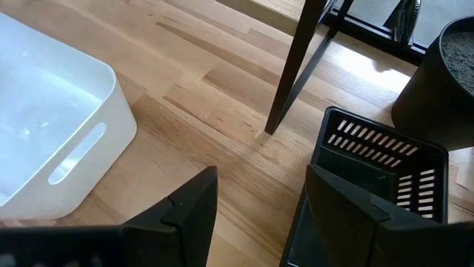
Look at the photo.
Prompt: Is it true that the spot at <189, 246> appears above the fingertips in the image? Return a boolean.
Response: False.

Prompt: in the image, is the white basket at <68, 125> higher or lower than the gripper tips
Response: In the image, the white basket at <68, 125> appears higher than the gripper tips.

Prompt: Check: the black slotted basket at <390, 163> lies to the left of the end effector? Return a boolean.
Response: false

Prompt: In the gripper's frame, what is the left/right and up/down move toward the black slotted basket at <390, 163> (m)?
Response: It's 0.143 m to the right and 0.061 m down.

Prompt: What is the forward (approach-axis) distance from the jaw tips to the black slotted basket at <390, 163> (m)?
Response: Still 0.131 m.

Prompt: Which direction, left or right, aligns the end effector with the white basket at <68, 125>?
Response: For the white basket at <68, 125>, it's left.

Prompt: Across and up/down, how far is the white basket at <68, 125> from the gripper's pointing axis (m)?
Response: The in-plane displacement from the gripper axis to the white basket at <68, 125> amounts to 0.203 m to the left and 0.026 m down.

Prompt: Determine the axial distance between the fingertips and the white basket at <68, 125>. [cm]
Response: Approximately 15.1 cm.

